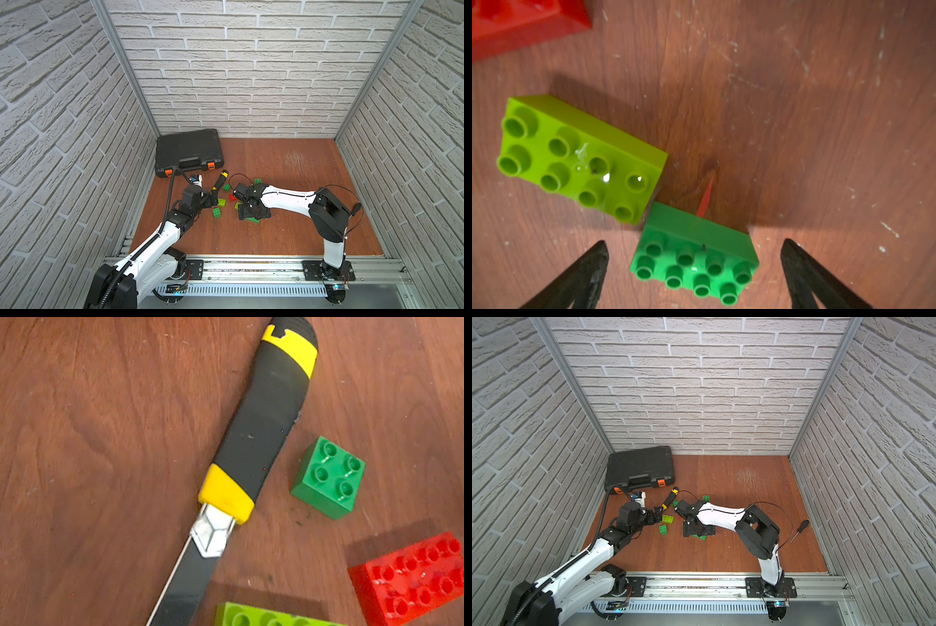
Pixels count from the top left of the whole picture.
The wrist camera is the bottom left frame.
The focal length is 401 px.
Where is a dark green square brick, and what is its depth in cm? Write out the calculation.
Location: (329, 477)
Edge pixels: (301, 462), (357, 495)
Apparent size = sqrt((357 - 301)^2 + (495 - 462)^2) = 65 px
Physical size ≈ 3.5 cm
Depth = focal length * physical size / apparent size = 401 * 3.5 / 65 = 21.6 cm
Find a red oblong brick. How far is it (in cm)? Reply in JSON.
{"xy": [412, 580], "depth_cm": 21.6}
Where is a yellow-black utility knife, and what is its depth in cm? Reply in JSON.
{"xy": [253, 446], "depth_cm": 22.3}
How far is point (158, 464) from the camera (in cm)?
22.0
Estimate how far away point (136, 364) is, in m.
0.241
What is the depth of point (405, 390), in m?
0.295
